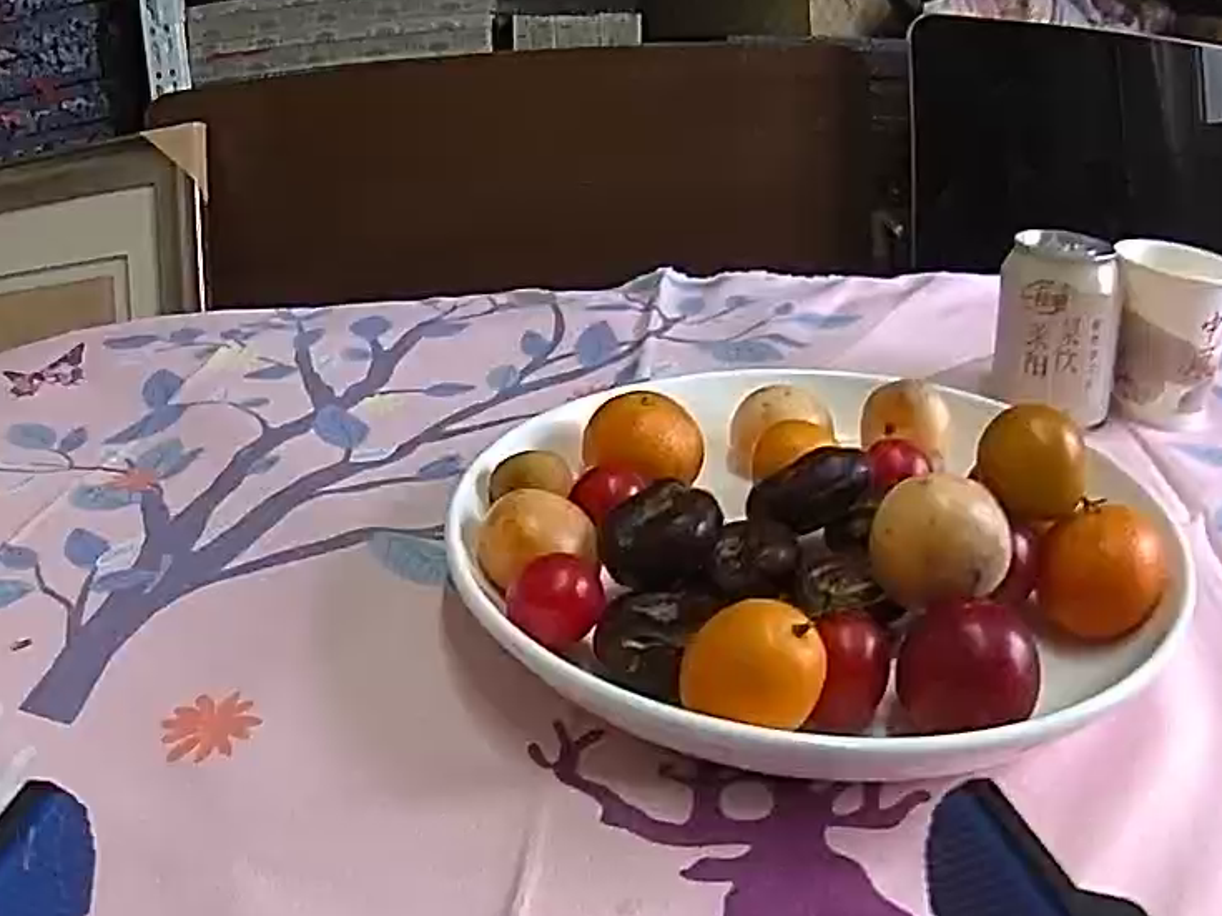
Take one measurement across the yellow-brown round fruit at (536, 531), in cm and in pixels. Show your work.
Actual size ~ 3.8 cm
Endpoints: (475, 553), (585, 515)
Apparent size = sqrt((585 - 475)**2 + (553 - 515)**2) = 116 px
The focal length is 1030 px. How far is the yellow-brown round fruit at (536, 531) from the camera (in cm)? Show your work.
Depth = focal length * actual size / apparent size = 1030 * 3.8 / 116 = 33.7 cm
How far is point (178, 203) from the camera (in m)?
1.172
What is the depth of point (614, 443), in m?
0.387
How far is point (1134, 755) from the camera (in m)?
0.256
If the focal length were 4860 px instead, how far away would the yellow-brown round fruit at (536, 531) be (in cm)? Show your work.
Depth = focal length * actual size / apparent size = 4860 * 3.8 / 116 = 159.2 cm
